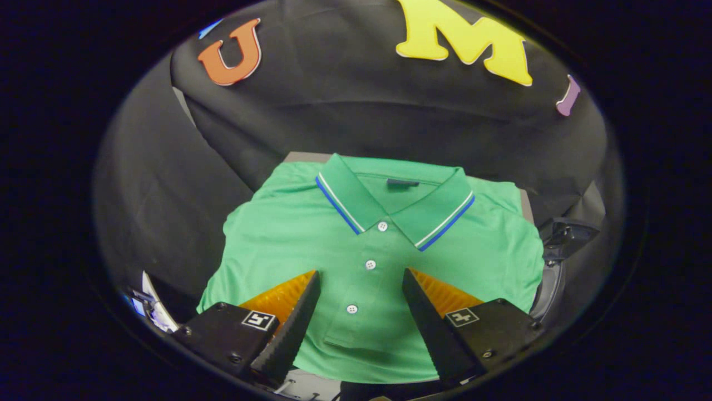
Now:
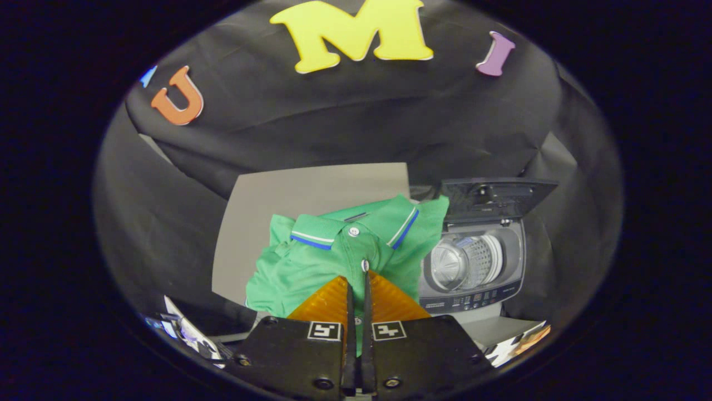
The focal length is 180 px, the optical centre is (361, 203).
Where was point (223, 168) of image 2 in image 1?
[253, 147]
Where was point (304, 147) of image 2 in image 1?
[361, 144]
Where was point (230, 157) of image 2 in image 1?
[265, 136]
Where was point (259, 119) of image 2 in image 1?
[322, 97]
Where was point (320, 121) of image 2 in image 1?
[391, 118]
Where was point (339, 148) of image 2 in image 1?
[399, 154]
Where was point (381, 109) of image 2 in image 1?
[458, 122]
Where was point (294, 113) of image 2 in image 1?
[366, 101]
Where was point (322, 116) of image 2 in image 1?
[397, 113]
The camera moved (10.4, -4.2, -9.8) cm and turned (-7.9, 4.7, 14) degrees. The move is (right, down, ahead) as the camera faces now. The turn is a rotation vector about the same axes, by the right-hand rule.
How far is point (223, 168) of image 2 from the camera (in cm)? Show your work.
Same point in image 1: (253, 147)
Lens distortion: too large to triangulate
Depth by eye ≈ 65.9 cm
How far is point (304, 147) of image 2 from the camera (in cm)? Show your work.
Same point in image 1: (361, 144)
Lens distortion: too large to triangulate
Depth by eye ≈ 61.4 cm
